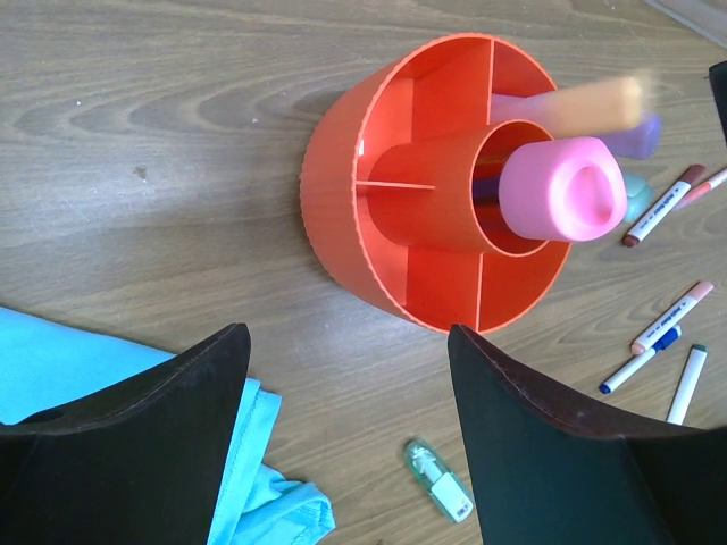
Question: Do we move right or left to line up with the orange organiser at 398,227?
Answer: right

Question: How much reach is still needed along the approach axis to get level with the orange organiser, in m? Digits only.
Answer: 0.113

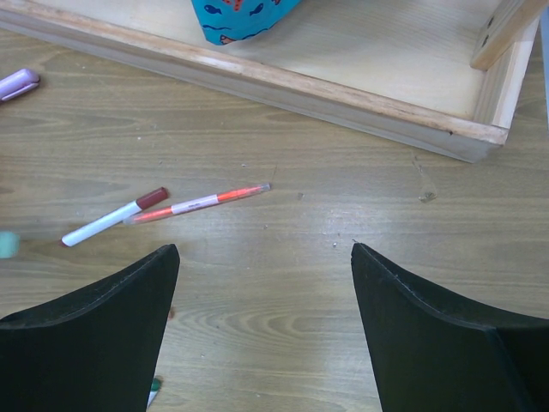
Question: Do we move right or left to line up with the red-capped marker at 153,197?
Answer: left

Question: How much reach is still needed along the approach axis to get level with the purple highlighter, in m? Digits only.
Answer: 0.266

